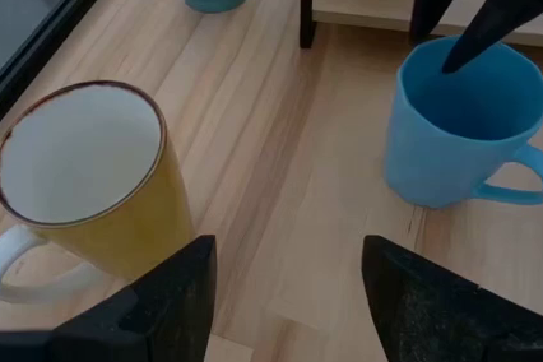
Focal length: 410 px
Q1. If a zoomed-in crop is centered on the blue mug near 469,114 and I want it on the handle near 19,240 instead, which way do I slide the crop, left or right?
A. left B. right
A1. A

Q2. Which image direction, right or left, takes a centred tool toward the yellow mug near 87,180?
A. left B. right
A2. A

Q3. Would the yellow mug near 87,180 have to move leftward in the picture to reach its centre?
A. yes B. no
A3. B

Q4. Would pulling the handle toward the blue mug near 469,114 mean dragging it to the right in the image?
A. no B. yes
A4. B

